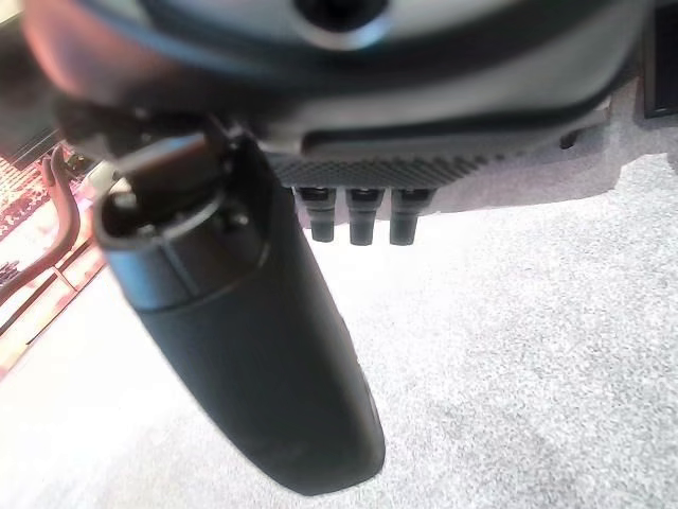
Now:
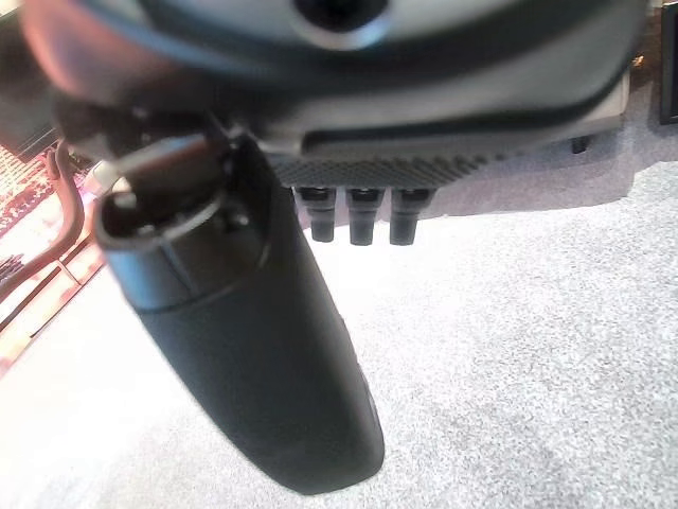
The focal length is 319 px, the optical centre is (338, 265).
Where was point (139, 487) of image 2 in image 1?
[136, 488]
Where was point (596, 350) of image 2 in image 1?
[586, 338]
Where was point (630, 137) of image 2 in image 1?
[617, 131]
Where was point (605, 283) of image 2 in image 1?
[593, 273]
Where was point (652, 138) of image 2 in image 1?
[637, 132]
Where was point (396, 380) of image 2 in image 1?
[391, 373]
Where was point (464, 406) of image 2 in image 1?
[457, 397]
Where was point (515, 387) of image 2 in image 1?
[507, 376]
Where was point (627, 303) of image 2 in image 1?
[615, 292]
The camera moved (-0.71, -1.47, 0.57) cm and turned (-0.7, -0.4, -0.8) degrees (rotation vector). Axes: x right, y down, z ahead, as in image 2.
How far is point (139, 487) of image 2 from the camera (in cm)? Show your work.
Same point in image 1: (136, 488)
Lens distortion: small
Without the rotation = (136, 488) rotated by (0.7, 0.4, 0.8) degrees = (138, 479)
Disparity in y = 479 − 487 = -8 px, too small to triangulate
Estimated depth ≈ 73.0 cm
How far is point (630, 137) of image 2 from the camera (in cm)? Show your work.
Same point in image 1: (617, 131)
Lens distortion: small
Without the rotation = (617, 131) rotated by (0.7, 0.4, 0.8) degrees = (624, 130)
Disparity in y = 130 − 137 = -7 px, too small to triangulate
Estimated depth ≈ 57.4 cm
